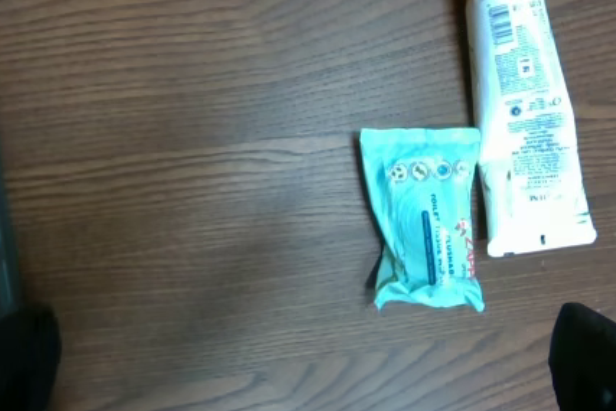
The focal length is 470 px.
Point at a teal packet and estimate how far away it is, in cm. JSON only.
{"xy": [419, 160], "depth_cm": 32.4}
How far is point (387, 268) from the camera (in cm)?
32.9
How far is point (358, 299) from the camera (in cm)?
34.0
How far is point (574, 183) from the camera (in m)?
0.32
